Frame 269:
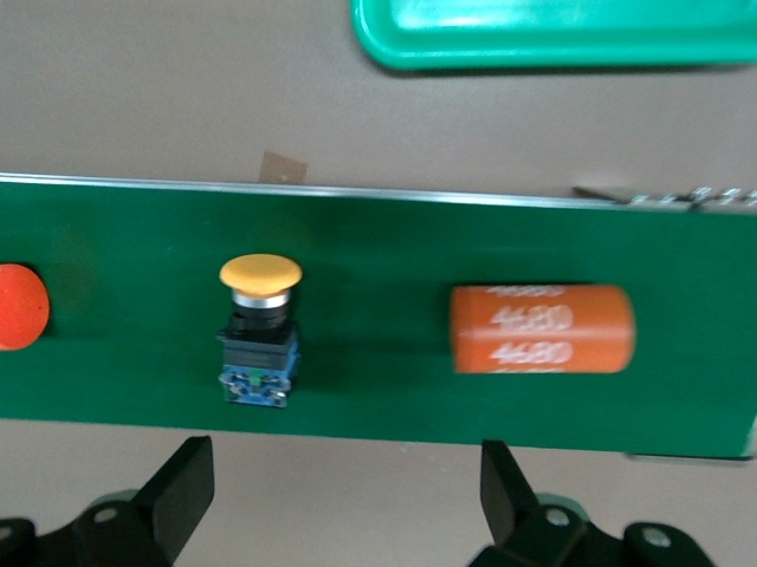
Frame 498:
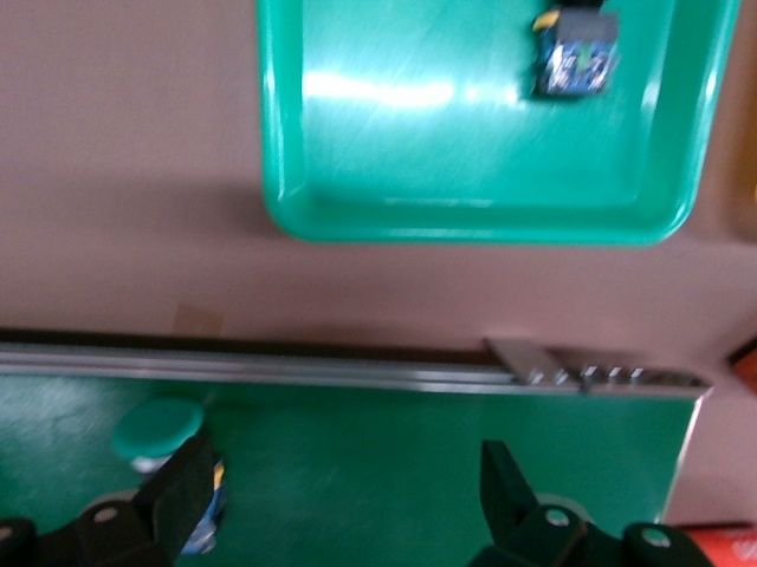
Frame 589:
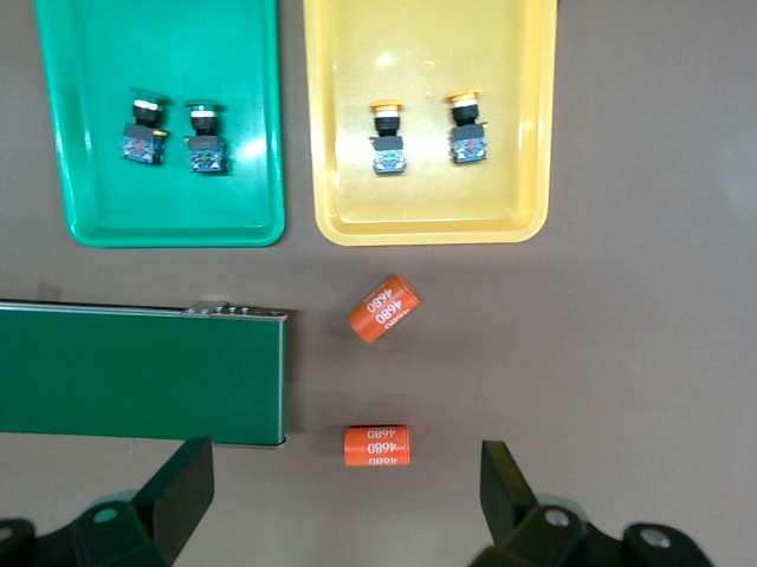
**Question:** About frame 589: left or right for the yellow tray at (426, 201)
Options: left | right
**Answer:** right

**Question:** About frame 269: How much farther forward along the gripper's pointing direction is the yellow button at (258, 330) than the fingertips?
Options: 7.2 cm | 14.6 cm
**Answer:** 7.2 cm

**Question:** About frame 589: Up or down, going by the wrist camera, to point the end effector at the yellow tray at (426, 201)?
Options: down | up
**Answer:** up

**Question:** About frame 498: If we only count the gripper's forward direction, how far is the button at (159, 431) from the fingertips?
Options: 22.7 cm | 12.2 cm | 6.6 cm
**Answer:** 6.6 cm

